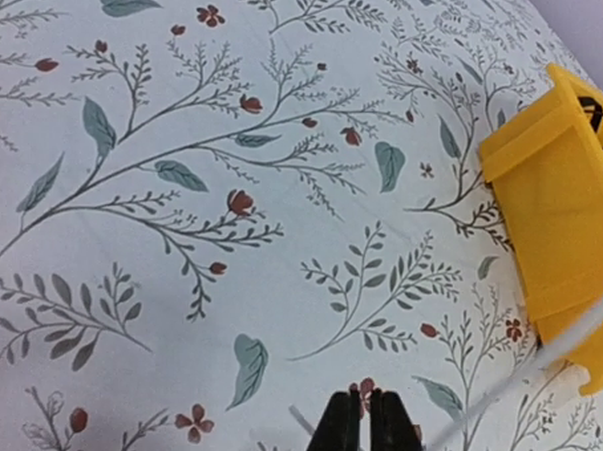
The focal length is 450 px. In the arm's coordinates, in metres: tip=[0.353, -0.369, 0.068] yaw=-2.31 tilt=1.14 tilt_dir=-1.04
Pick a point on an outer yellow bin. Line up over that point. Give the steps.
Outer yellow bin: pixel (551, 171)
Where the gripper would land: (261, 420)
Error right in the image ~ 0.135 m
Error up in the image ~ 0.129 m
Image right, in the arm's axes = (cos(yaw), sin(yaw)) = (cos(-2.31), sin(-2.31)) = (-0.674, -0.739)
Image up, in the arm's axes = (-sin(yaw), cos(yaw)) = (0.739, -0.674)
Move = error right * image right + error up * image up = 0.135 * (-0.674, -0.739) + 0.129 * (0.739, -0.674) = (0.004, -0.187) m
Goal = tip + move = (0.353, -0.369) + (0.004, -0.187) = (0.357, -0.556) m
Distance to move = sqrt(0.004**2 + (-0.187)**2) = 0.187 m
Lined up before the move (within 0.02 m)? 0.187 >= 0.02, so no
